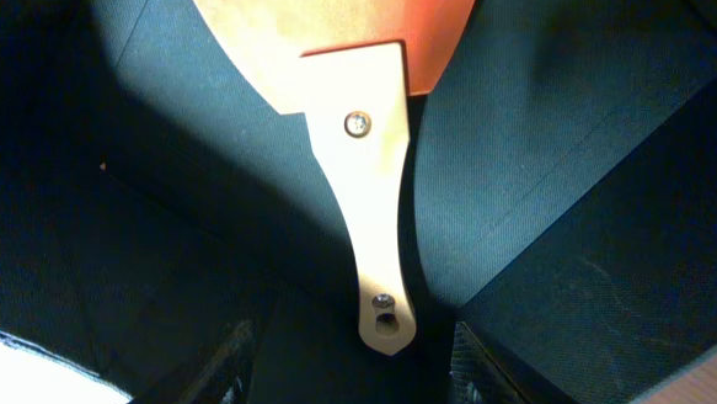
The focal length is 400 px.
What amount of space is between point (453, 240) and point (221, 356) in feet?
0.38

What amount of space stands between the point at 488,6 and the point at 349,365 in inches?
5.79

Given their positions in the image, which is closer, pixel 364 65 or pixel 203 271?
pixel 364 65

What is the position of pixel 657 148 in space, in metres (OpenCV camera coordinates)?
(0.107, -0.019, 0.144)

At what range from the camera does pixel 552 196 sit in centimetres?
16.2

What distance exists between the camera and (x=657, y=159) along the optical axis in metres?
0.14

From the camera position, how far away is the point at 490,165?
0.16 meters

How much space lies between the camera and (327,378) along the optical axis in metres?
0.16

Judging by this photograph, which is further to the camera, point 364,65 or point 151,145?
point 151,145

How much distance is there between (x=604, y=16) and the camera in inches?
5.31

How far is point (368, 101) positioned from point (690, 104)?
117mm

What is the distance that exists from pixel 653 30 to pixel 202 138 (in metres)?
0.17

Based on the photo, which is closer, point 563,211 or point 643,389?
point 643,389

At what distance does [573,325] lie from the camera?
0.13m

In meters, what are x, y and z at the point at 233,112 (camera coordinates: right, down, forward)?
(-0.047, -0.033, 0.149)

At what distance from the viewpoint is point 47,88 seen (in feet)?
0.47

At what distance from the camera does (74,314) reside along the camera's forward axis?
115 millimetres

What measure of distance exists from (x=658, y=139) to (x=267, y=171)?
5.75 inches

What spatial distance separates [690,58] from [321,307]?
0.553 feet

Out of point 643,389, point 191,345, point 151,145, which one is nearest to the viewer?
point 643,389

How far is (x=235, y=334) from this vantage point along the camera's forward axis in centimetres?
8.7

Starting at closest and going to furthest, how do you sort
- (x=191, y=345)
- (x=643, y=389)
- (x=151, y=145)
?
(x=643, y=389), (x=191, y=345), (x=151, y=145)

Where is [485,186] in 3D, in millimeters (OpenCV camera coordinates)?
(51, -6, 161)
